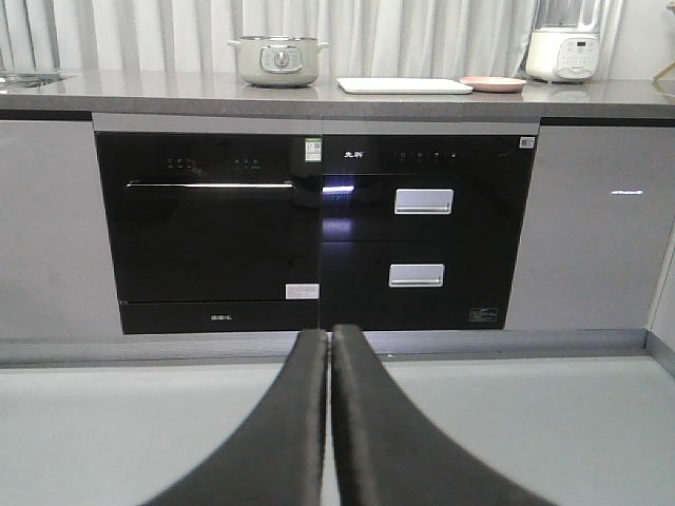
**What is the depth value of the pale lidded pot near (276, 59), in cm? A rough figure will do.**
Its depth is about 147 cm.

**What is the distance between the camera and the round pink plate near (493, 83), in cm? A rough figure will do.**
The round pink plate near (493, 83) sits about 154 cm away.

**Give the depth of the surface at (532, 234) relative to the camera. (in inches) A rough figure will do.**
Close to 60 in.

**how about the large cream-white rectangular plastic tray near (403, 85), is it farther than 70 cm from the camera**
Yes.

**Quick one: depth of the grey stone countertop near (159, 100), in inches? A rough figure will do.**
52 in.

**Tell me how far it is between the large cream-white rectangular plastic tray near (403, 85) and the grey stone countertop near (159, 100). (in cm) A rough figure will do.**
It comes to 70 cm.

